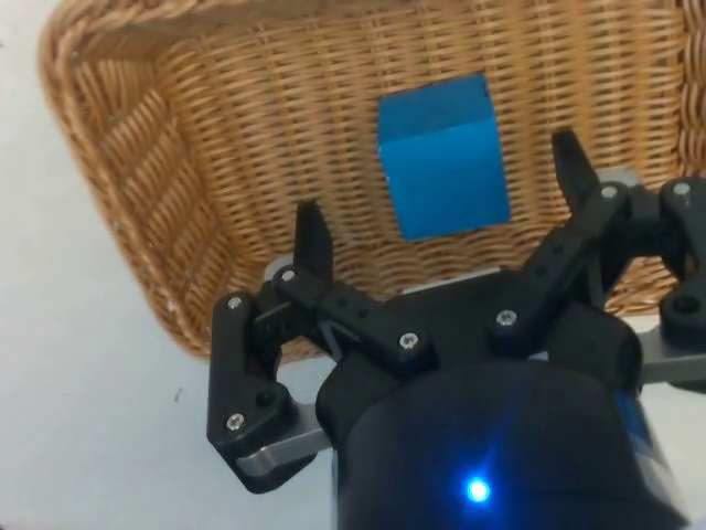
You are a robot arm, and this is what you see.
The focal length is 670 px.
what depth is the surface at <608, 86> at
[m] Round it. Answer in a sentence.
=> From the lens, the surface at <608, 86> is about 0.31 m away.
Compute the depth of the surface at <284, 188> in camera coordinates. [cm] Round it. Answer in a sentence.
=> The surface at <284, 188> is at a depth of 35 cm.
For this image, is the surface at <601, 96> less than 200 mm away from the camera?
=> No.
